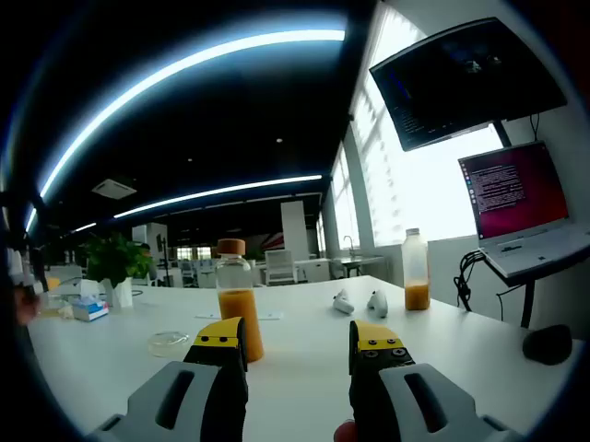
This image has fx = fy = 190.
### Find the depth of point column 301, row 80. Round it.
6 feet

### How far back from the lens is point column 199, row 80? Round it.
5 feet

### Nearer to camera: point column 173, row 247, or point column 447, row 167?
point column 447, row 167

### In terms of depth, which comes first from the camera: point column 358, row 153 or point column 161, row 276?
point column 358, row 153

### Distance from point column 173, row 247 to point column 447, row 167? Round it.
20 feet

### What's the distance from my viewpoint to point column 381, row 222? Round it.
6 feet

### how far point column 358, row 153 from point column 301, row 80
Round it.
4 feet

